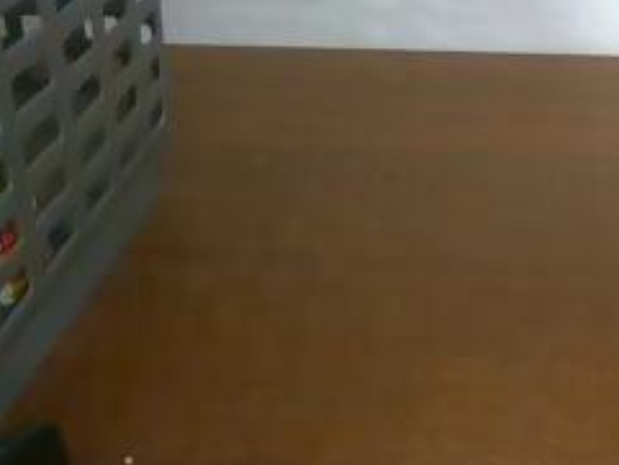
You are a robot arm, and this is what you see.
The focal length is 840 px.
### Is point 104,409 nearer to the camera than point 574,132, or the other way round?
Point 104,409

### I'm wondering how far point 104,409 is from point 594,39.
42.2 cm

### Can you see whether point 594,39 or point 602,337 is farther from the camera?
Point 594,39

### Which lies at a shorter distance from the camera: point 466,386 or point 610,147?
Point 466,386

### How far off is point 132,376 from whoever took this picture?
36.7 cm

